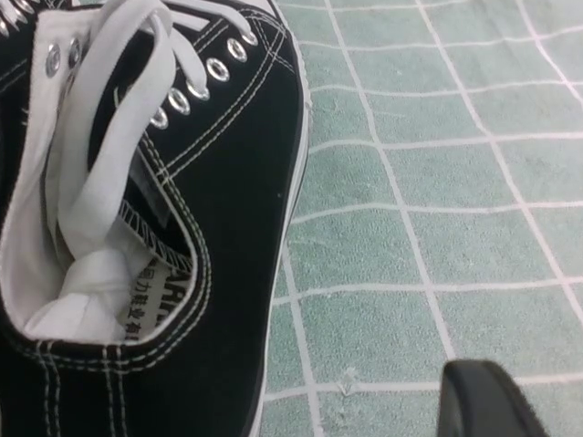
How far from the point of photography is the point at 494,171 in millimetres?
349

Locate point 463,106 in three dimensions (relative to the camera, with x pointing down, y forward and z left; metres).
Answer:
(-0.051, 0.385, -0.078)

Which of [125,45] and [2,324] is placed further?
[125,45]

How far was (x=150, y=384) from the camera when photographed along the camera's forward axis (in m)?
0.168

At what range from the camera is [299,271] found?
304 millimetres

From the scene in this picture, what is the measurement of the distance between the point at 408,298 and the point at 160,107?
13.2 cm

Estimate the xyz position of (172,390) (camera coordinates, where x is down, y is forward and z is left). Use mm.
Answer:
(36, 172, 25)

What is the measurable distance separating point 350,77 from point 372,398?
189mm

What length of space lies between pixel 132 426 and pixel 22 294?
0.041 meters

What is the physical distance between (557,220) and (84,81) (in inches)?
7.97

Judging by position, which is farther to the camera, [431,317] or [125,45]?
[431,317]

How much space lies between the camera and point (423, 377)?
0.882 ft

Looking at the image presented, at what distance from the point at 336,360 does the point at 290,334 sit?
19 millimetres

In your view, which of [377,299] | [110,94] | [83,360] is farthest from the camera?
[377,299]

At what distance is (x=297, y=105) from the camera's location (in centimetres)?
25.5

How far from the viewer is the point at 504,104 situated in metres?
0.386

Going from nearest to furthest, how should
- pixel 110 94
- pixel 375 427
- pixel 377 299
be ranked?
pixel 110 94 < pixel 375 427 < pixel 377 299

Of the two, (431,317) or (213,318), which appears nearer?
(213,318)

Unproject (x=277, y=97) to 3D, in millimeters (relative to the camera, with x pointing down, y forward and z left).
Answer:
(-36, 243, 4)

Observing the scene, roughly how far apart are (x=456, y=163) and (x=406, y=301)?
0.085 metres

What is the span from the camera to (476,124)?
0.374m

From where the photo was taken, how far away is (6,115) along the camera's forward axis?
0.209 m

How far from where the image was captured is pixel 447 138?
1.205 ft
